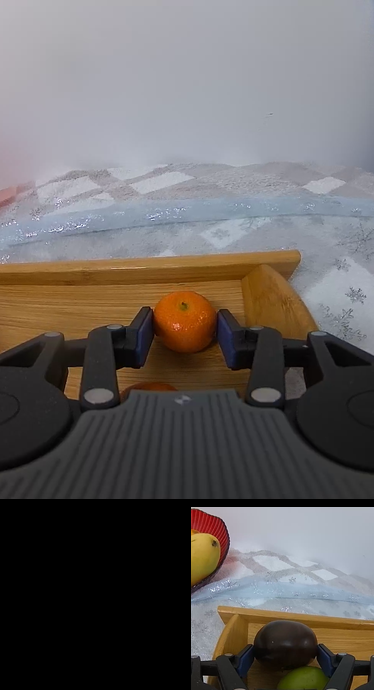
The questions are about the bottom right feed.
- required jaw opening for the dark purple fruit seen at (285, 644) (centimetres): 6
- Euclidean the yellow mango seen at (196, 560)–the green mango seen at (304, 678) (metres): 0.22
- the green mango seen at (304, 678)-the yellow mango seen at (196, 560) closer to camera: green mango
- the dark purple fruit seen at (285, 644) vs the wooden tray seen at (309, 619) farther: wooden tray
